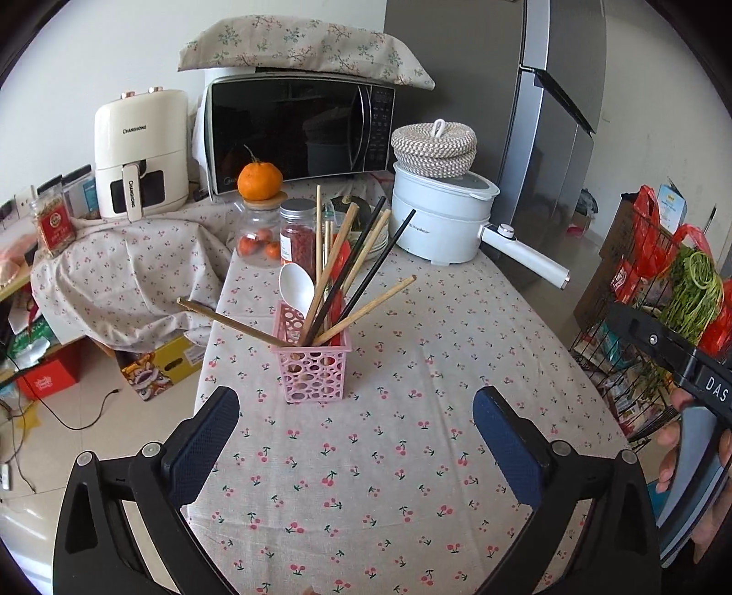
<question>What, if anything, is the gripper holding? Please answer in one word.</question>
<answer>Nothing</answer>
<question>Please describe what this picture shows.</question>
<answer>A gripper faces a table covered with a patterned cloth, on which stand a pink basket of utensils, jars and a white electric pot, with a microwave, an air fryer and a refrigerator nearby.</answer>
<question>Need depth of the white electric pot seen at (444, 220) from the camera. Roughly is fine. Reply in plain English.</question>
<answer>51 centimeters from the camera.</answer>
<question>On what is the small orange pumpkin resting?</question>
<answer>On a glass jar</answer>
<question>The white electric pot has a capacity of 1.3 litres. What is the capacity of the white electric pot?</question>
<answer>1.3 litres</answer>
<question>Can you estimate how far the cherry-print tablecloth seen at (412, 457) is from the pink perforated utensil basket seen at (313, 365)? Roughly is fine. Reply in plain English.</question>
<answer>My estimate is 15 centimeters.</answer>
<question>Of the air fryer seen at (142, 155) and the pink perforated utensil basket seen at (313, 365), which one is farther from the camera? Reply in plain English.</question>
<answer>The air fryer, it's more distant.</answer>
